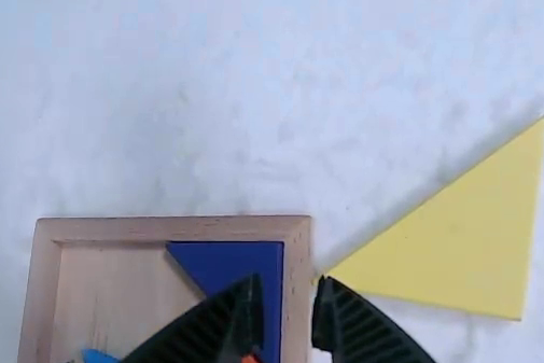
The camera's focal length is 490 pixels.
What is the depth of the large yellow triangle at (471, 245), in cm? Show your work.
Physical size ≈ 4.7 cm
Opposite edges: (435, 195), (520, 314)
Size in pixels = √((520 − 435)² + (314 − 195)²) = 146 px
Depth = focal length × physical size / size in pixels = 490 × 4.7 / 146 = 15.8 cm
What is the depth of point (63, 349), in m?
0.207
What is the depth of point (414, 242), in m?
0.171
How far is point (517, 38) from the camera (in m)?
0.180
